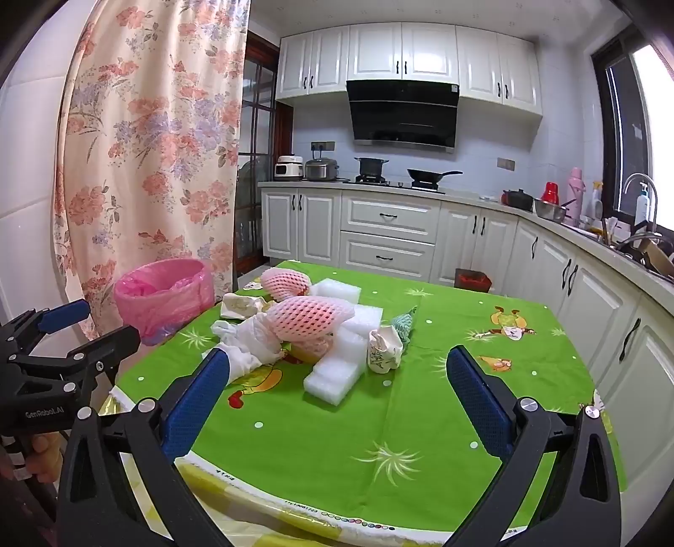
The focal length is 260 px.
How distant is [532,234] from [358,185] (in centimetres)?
124.3

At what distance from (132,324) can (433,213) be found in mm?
1790

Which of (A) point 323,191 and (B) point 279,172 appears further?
(B) point 279,172

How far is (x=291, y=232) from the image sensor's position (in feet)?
7.16

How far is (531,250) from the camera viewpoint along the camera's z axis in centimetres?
120.3

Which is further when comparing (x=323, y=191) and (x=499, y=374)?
(x=323, y=191)

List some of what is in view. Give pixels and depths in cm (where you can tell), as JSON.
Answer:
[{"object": "teal mesh scrap", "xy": [403, 322]}, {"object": "crumpled patterned wrapper", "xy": [384, 347], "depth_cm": 33.4}]

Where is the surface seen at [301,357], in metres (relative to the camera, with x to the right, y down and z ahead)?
(-0.057, 0.123, 0.387)

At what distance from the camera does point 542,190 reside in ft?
4.77

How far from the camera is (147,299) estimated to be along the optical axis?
384mm

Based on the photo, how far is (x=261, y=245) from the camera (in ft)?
8.41

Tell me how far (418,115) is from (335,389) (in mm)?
2156

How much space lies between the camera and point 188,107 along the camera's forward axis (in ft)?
1.92

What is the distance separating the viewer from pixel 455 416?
0.28 metres

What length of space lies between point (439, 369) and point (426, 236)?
1559 mm

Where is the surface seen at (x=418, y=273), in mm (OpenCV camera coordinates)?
(605, -37, 1901)

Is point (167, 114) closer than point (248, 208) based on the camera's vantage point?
Yes

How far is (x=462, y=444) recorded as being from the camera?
244 millimetres
